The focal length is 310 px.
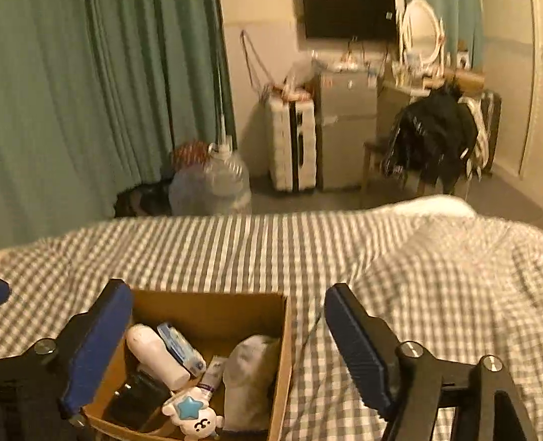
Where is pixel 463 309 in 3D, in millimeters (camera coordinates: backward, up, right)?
(-376, -130, 282)

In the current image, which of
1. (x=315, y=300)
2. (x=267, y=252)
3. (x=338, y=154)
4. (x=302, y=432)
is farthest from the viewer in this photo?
(x=338, y=154)

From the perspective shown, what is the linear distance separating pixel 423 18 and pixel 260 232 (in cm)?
232.2

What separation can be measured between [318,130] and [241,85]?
25.52 inches

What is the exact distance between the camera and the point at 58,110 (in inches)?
48.75

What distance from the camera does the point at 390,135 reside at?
132.3 cm

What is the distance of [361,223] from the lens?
0.577 metres

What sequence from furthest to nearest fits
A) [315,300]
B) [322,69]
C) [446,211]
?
1. [322,69]
2. [446,211]
3. [315,300]

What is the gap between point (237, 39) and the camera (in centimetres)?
185.2

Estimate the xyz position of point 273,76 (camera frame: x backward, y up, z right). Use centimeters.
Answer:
(-199.9, 99.8, 3.2)

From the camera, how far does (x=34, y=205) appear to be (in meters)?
1.041

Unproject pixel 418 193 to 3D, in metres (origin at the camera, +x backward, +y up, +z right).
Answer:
(-1.428, 0.124, 0.739)

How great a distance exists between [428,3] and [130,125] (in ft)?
8.330

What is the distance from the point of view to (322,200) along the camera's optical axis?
1.973 metres

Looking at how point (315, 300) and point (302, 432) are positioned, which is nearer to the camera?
point (302, 432)

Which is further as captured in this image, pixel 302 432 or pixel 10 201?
pixel 10 201

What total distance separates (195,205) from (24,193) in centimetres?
97.2

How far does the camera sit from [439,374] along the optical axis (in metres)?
0.076

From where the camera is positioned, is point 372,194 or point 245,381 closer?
point 245,381

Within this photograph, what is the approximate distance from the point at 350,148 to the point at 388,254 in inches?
61.53

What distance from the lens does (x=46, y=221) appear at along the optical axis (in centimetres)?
112.0

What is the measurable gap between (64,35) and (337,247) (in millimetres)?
1839

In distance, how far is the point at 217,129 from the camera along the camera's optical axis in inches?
87.22
